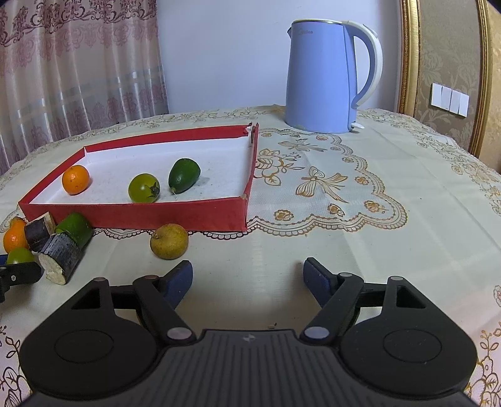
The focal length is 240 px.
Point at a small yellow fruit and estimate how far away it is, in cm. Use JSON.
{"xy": [169, 239], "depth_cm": 16.5}
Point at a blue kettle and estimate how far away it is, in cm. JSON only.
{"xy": [322, 99], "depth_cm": 38.5}
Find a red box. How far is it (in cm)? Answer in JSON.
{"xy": [223, 151], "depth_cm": 32.8}
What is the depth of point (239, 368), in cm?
4.4
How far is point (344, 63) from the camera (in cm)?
34.2
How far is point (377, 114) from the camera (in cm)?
56.7
